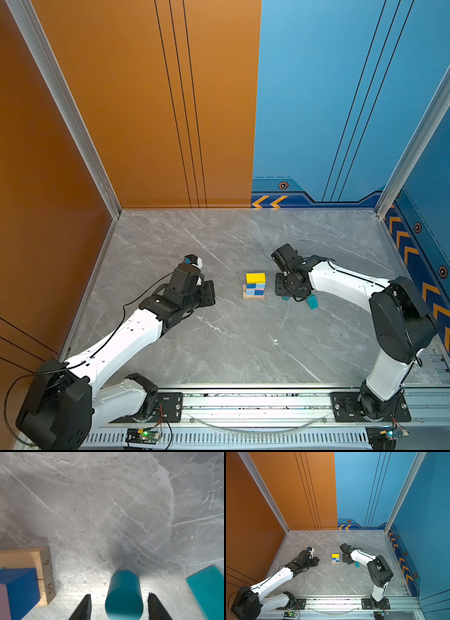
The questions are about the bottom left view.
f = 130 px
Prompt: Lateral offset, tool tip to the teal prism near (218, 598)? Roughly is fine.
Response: Right: 8 centimetres.

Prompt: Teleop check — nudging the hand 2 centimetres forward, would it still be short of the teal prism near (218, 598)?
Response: No.

